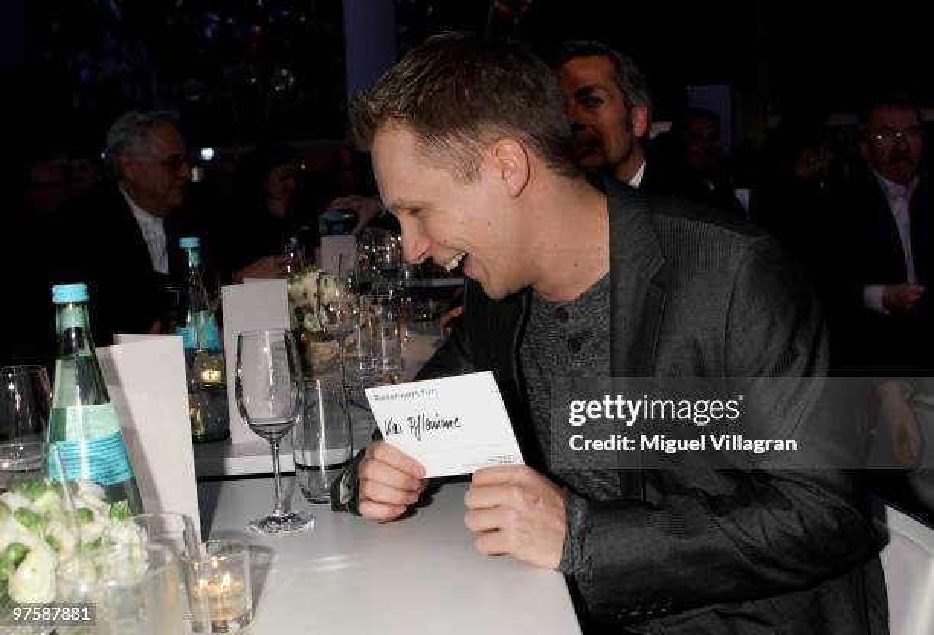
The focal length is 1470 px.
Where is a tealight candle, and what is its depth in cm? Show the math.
Pixel: (223, 585)
Edge pixels: (219, 541), (228, 632)
Size in the image = sqrt((228 - 219)^2 + (632 - 541)^2) = 91 px
Physical size ≈ 8.4 cm
Distance = focal length * physical size / size in the image = 1470 * 8.4 / 91 = 135.7 cm
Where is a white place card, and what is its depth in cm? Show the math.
Pixel: (154, 419)
Edge pixels: (135, 336), (176, 512)
Size in the image = sqrt((176 - 135)^2 + (512 - 336)^2) = 181 px
Physical size ≈ 18.2 cm
Distance = focal length * physical size / size in the image = 1470 * 18.2 / 181 = 147.8 cm
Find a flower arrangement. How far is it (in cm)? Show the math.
Pixel: (309, 316)
Edge pixels: (305, 267), (316, 370)
Size in the image = sqrt((316 - 305)^2 + (370 - 267)^2) = 104 px
Physical size ≈ 18.0 cm
Distance = focal length * physical size / size in the image = 1470 * 18.0 / 104 = 254.4 cm
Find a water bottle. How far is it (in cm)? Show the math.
Pixel: (86, 406)
Edge pixels: (58, 287), (122, 513)
Size in the image = sqrt((122 - 58)^2 + (513 - 287)^2) = 235 px
Physical size ≈ 22.3 cm
Distance = focal length * physical size / size in the image = 1470 * 22.3 / 235 = 139.5 cm
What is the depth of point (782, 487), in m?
1.480
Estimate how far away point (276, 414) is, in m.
1.612
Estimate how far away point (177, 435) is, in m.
1.505
